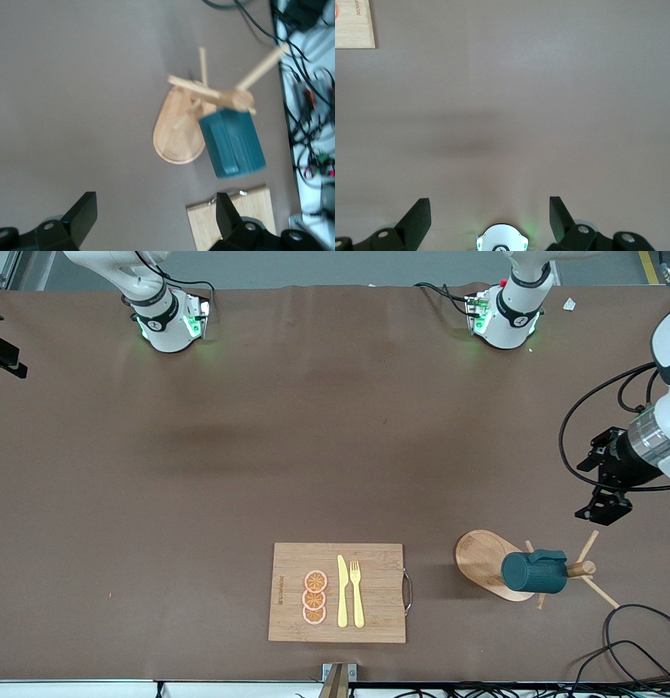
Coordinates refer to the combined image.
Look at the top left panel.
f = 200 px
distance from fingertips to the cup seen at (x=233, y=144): 14.8 centimeters
